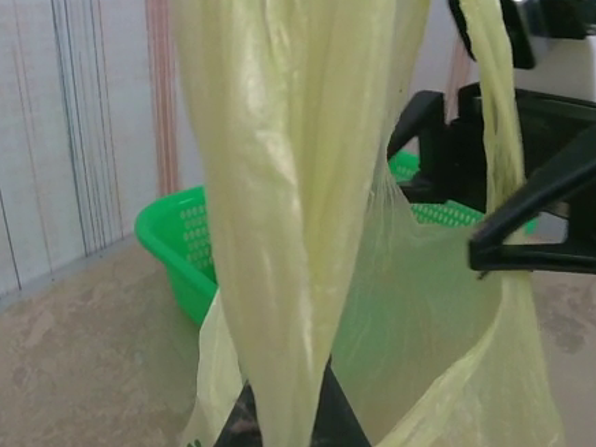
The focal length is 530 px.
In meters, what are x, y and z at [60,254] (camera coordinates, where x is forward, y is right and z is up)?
(0.615, -0.276, -0.037)

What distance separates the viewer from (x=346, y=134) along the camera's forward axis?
0.332 feet

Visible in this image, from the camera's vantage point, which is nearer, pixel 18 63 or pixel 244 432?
pixel 244 432

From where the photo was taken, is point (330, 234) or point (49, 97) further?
point (49, 97)

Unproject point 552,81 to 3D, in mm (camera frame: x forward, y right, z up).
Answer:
(256, 124, 69)

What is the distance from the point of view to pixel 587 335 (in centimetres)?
54.8

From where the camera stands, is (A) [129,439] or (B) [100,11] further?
(B) [100,11]

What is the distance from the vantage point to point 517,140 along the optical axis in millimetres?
222

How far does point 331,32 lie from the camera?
99 millimetres

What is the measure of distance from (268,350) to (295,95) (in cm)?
4.7

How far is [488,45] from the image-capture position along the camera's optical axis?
0.666ft

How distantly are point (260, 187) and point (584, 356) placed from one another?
528mm

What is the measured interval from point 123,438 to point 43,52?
37.3 centimetres

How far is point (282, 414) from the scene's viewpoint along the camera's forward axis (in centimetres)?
7.4

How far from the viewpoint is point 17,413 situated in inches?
16.46

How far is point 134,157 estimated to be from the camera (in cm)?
66.3

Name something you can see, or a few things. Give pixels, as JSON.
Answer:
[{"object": "basket", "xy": [171, 246]}]
